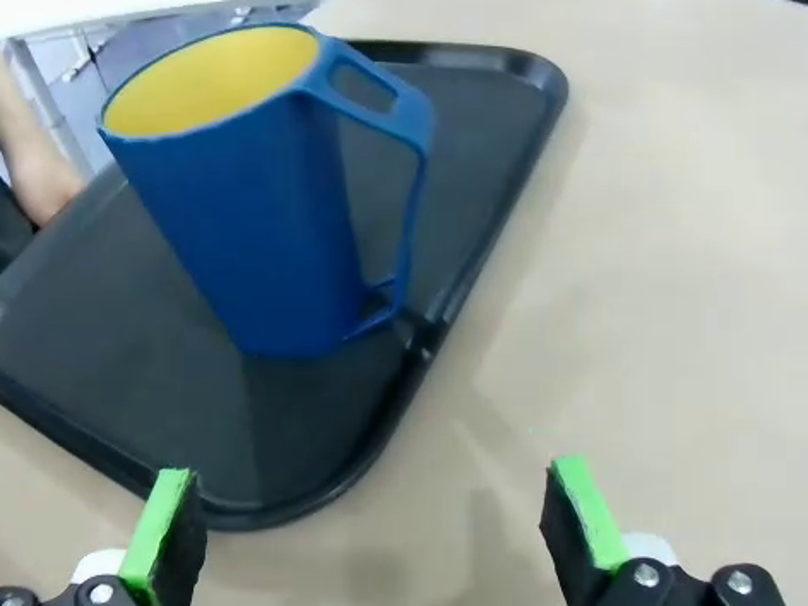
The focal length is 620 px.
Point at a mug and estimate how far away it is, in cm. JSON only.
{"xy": [276, 197], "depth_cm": 18.9}
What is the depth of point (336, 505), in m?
0.212
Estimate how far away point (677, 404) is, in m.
0.211
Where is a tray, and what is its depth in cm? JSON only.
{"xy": [86, 356], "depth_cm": 28.0}
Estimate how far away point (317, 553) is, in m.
0.201
